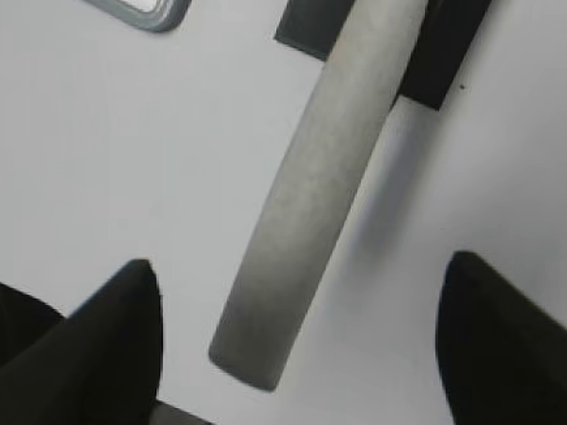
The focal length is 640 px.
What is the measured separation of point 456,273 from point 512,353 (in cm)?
2.4

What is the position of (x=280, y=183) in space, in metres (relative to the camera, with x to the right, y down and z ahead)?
(-0.001, -0.007, 0.142)

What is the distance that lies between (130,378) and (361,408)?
235 mm

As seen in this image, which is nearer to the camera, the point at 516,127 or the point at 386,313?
the point at 516,127

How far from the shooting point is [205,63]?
0.927ft

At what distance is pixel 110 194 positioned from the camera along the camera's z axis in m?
0.30

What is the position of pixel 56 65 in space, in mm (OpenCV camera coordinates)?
(-102, -66, 291)

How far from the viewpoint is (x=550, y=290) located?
0.29 m

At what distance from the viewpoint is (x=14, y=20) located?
0.29 metres

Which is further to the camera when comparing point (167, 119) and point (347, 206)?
point (167, 119)

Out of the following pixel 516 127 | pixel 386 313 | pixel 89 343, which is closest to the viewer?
pixel 89 343

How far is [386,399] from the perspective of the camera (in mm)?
316

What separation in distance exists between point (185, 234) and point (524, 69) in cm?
16.9

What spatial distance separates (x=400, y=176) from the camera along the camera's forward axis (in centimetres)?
28.6

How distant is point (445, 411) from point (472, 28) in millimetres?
181

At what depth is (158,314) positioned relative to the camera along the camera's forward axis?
4.70 inches

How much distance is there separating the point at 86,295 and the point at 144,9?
140 millimetres

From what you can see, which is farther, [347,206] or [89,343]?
[347,206]

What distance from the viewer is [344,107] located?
0.14 m

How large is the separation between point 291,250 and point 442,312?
38mm

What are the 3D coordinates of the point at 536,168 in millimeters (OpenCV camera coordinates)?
(111, -19, 278)

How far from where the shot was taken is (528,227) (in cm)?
28.5

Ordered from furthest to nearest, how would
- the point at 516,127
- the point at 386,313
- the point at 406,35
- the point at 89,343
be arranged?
1. the point at 386,313
2. the point at 516,127
3. the point at 406,35
4. the point at 89,343
